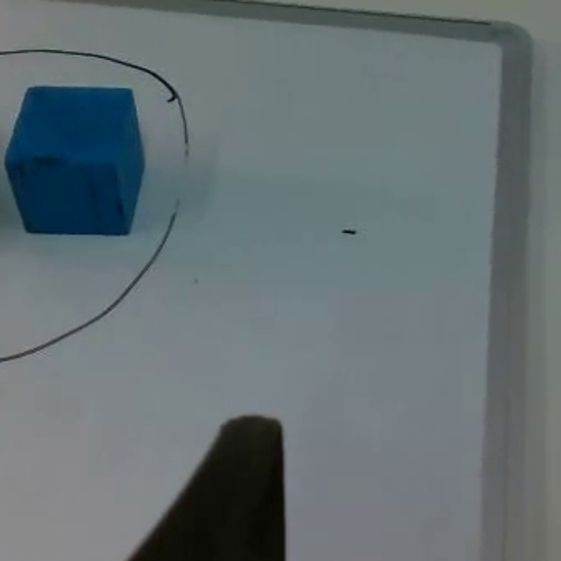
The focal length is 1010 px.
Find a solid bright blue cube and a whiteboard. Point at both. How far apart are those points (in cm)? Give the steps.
Solid bright blue cube: at (74, 152), depth ≈ 45.0 cm
Whiteboard: at (315, 293), depth ≈ 46.5 cm
Gap across the image ≈ 12.4 cm
Depth gap = 46.5 - 45.0 = 1.5 cm
Total distance = √(gap across the image² + depth gap²) = √(12.4² + 1.5²) = 12.5 cm
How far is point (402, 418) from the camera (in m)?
0.423
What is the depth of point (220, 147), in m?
0.528
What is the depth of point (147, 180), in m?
0.511
